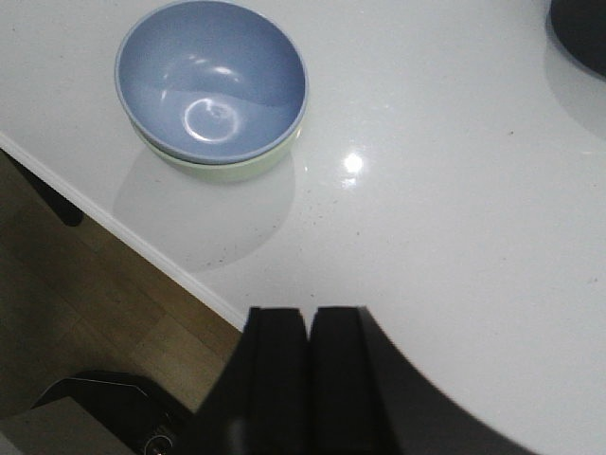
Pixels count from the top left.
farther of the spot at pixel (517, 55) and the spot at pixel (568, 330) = spot at pixel (517, 55)
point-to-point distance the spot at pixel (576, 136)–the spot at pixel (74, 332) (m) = 1.003
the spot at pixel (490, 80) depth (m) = 0.417
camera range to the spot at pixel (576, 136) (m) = 0.388
